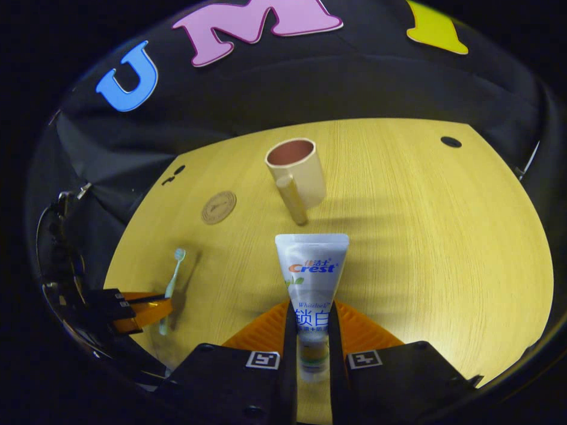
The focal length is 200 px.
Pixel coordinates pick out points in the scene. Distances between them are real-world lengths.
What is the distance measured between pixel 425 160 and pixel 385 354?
40.5 cm

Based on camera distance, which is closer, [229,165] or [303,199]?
[303,199]

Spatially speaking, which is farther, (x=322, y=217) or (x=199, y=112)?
(x=199, y=112)

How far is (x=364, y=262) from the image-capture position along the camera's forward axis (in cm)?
23.4

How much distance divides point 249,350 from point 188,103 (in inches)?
25.93

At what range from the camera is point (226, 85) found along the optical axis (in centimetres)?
39.3

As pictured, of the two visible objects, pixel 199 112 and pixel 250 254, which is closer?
pixel 250 254

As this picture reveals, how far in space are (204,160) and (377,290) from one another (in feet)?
2.17

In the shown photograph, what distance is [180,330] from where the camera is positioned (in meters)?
0.25

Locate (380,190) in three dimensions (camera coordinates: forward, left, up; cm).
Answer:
(30.0, -16.5, 4.5)

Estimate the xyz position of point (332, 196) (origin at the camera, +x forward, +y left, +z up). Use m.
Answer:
(0.327, -0.084, 0.031)

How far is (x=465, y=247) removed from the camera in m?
0.18

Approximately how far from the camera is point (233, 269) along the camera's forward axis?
11.77 inches

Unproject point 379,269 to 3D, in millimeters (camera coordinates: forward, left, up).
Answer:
(220, -124, -86)

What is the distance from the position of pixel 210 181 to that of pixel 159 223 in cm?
20.8

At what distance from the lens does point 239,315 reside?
24.3 cm

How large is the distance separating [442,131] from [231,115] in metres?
0.62

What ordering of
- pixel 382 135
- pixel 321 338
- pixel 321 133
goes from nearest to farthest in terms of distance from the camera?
pixel 321 338
pixel 382 135
pixel 321 133

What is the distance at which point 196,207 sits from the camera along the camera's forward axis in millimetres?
447

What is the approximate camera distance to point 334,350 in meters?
0.07

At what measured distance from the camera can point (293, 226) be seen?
314 millimetres

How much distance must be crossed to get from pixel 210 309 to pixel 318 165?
0.32m

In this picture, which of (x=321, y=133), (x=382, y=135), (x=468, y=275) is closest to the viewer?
(x=468, y=275)
